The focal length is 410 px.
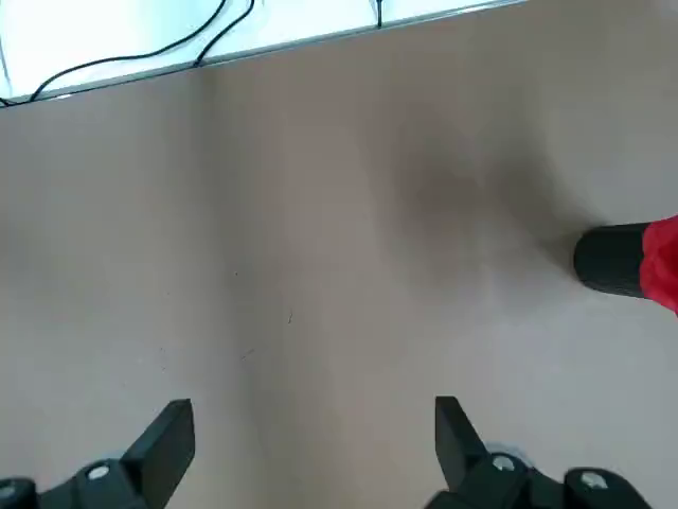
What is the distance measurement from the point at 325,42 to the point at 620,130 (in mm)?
440

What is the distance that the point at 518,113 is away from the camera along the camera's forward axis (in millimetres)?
583

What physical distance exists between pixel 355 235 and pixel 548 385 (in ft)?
1.15

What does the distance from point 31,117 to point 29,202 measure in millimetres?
122

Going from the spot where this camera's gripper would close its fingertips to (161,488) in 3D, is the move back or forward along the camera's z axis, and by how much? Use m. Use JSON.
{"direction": "back", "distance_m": 0.040}

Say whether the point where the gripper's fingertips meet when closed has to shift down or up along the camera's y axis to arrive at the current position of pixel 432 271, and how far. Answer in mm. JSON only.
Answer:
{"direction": "up", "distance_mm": 32}

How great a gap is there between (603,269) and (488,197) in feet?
0.56

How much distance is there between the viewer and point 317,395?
588mm

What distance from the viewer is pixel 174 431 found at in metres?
0.12

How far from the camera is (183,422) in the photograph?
0.13 m

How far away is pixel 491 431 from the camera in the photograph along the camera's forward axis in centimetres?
58.7

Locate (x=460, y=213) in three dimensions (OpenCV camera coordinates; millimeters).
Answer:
(171, -61, 585)

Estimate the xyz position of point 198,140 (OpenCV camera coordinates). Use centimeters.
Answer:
(-20.3, -16.6, 58.6)

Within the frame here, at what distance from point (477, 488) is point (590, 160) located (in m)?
0.62

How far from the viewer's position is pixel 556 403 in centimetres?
58.6

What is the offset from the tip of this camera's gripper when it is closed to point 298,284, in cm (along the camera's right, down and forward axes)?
(-5.2, -1.4, 43.1)

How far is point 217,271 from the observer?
0.59 metres

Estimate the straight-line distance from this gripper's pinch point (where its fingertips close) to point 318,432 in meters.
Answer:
0.48

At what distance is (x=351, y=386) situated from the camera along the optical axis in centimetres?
58.8

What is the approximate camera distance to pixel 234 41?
0.59 m

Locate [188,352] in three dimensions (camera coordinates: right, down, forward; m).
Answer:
(-0.219, 0.138, 0.588)

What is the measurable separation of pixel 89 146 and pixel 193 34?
0.22m
